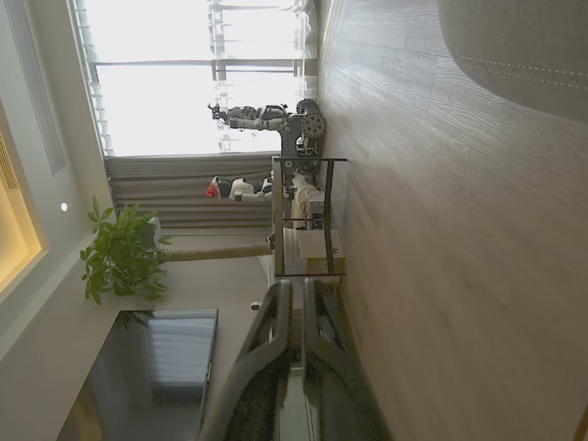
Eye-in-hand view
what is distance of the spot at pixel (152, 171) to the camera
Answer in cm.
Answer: Close to 420.4 cm.
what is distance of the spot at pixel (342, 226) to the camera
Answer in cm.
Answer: Close to 278.1 cm.
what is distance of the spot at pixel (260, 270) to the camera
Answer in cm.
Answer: Close to 348.1 cm.
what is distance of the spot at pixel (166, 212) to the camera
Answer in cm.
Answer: Close to 432.1 cm.
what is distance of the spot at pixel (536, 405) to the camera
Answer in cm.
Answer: Close to 75.7 cm.
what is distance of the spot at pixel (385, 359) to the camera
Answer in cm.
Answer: Close to 180.7 cm.
